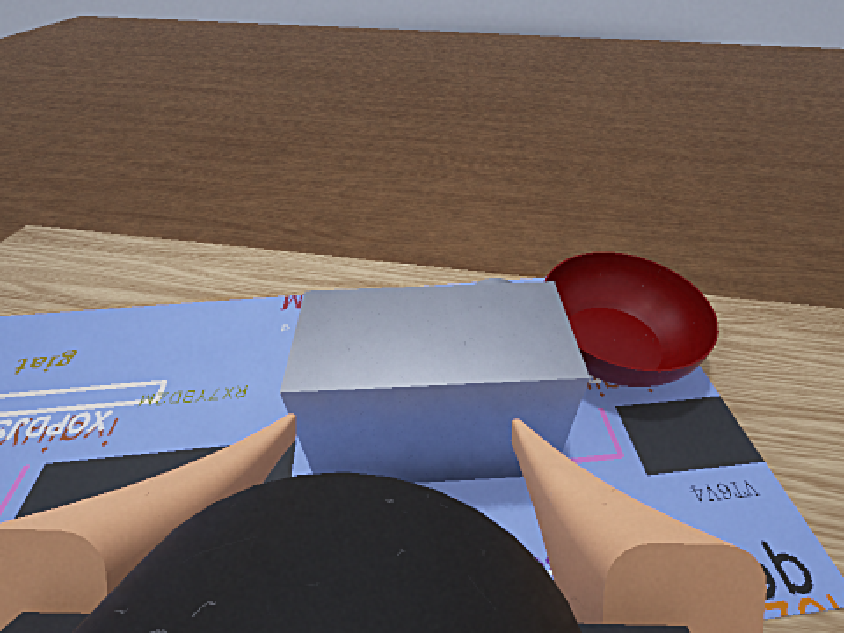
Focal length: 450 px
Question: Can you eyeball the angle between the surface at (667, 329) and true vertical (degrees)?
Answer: approx. 49°

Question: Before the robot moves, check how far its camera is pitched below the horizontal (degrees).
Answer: approx. 46°

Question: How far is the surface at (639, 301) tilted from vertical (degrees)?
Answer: approx. 45°

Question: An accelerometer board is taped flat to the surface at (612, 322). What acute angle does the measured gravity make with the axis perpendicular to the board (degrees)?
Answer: approx. 0°

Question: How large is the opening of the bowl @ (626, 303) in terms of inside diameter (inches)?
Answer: approx. 5 inches

